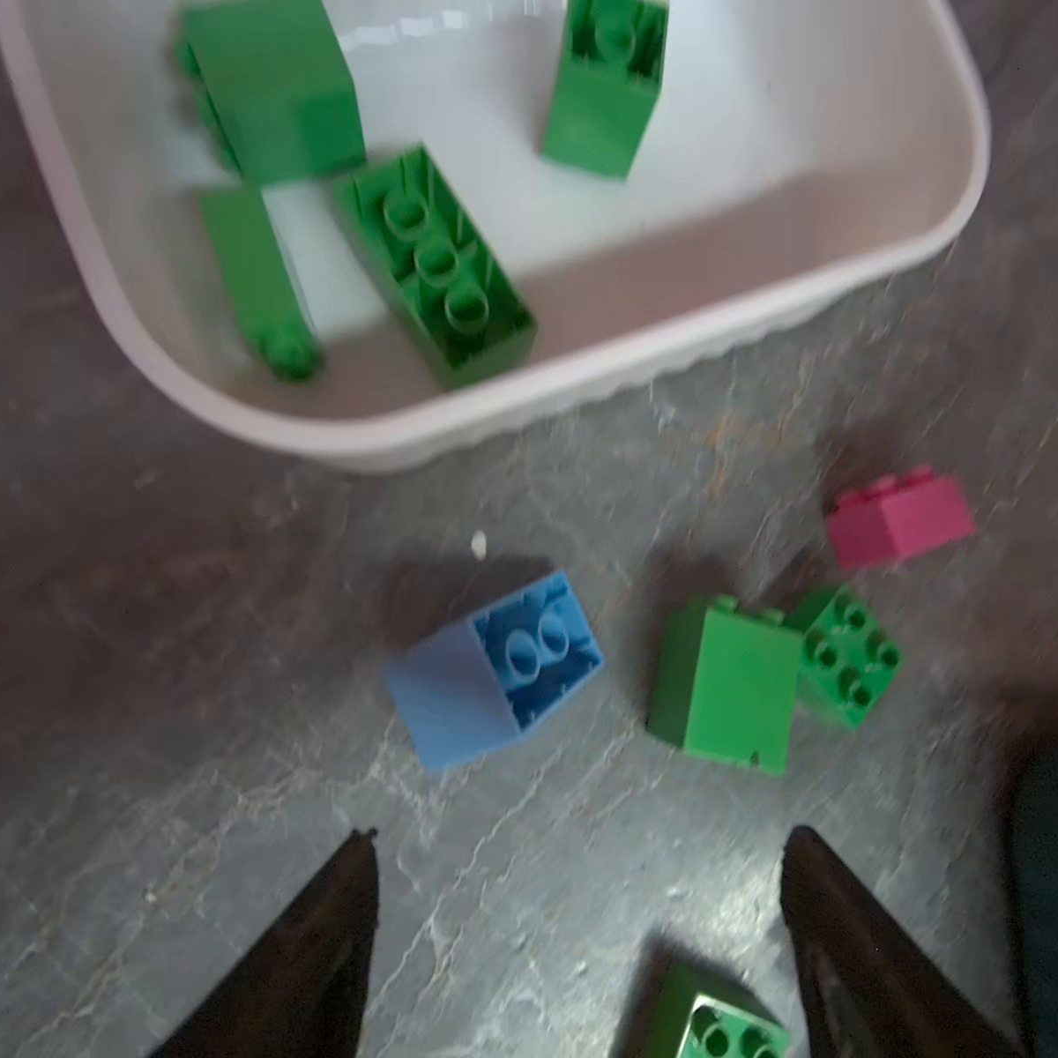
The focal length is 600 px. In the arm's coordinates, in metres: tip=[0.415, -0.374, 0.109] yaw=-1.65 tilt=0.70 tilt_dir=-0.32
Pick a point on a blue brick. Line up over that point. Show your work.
Blue brick: pixel (495, 670)
Where the gripper would land: (514, 769)
Offset right in the picture ~ -0.009 m
Offset up in the picture ~ 0.028 m
Picture right, in the arm's axes = (cos(yaw), sin(yaw)) = (cos(-1.65), sin(-1.65)) = (-0.079, -0.997)
Picture up, in the arm's axes = (-sin(yaw), cos(yaw)) = (0.997, -0.079)
Move = offset right * picture right + offset up * picture up = -0.009 * (-0.079, -0.997) + 0.028 * (0.997, -0.079) = (0.029, 0.007) m
New position = tip + move = (0.415, -0.374) + (0.029, 0.007) = (0.444, -0.367) m
Distance to move = sqrt(0.029**2 + 0.007**2) = 0.030 m
Lined up before the move (within 0.02 m)? 0.030 >= 0.02, so no
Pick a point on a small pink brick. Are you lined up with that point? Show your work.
Small pink brick: pixel (896, 519)
Where the gripper would land: (514, 769)
Offset right in the picture ~ 0.119 m
Offset up in the picture ~ 0.072 m
Picture right, in the arm's axes = (cos(yaw), sin(yaw)) = (cos(-1.65), sin(-1.65)) = (-0.079, -0.997)
Picture up, in the arm's axes = (-sin(yaw), cos(yaw)) = (0.997, -0.079)
Move = offset right * picture right + offset up * picture up = 0.119 * (-0.079, -0.997) + 0.072 * (0.997, -0.079) = (0.062, -0.124) m
New position = tip + move = (0.415, -0.374) + (0.062, -0.124) = (0.477, -0.498) m
Distance to move = sqrt(0.062**2 + (-0.124)**2) = 0.139 m
Lined up (within 0.02 m)? 0.139 >= 0.02, so no
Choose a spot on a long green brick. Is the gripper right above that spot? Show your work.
Long green brick: pixel (237, 218)
Where the gripper would land: (514, 769)
Offset right in the picture ~ -0.080 m
Offset up in the picture ~ 0.138 m
Picture right, in the arm's axes = (cos(yaw), sin(yaw)) = (cos(-1.65), sin(-1.65)) = (-0.079, -0.997)
Picture up, in the arm's axes = (-sin(yaw), cos(yaw)) = (0.997, -0.079)
Move = offset right * picture right + offset up * picture up = -0.080 * (-0.079, -0.997) + 0.138 * (0.997, -0.079) = (0.144, 0.069) m
New position = tip + move = (0.415, -0.374) + (0.144, 0.069) = (0.559, -0.305) m
Distance to move = sqrt(0.144**2 + 0.069**2) = 0.160 m
Lined up (within 0.02 m)? 0.160 >= 0.02, so no
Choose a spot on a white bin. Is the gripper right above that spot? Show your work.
White bin: pixel (808, 174)
Where the gripper would land: (514, 769)
Offset right in the picture ~ 0.111 m
Offset up in the picture ~ 0.206 m
Picture right, in the arm's axes = (cos(yaw), sin(yaw)) = (cos(-1.65), sin(-1.65)) = (-0.079, -0.997)
Picture up, in the arm's axes = (-sin(yaw), cos(yaw)) = (0.997, -0.079)
Move = offset right * picture right + offset up * picture up = 0.111 * (-0.079, -0.997) + 0.206 * (0.997, -0.079) = (0.197, -0.127) m
New position = tip + move = (0.415, -0.374) + (0.197, -0.127) = (0.612, -0.501) m
Distance to move = sqrt(0.197**2 + (-0.127)**2) = 0.234 m
Lined up (within 0.02 m)? 0.234 >= 0.02, so no
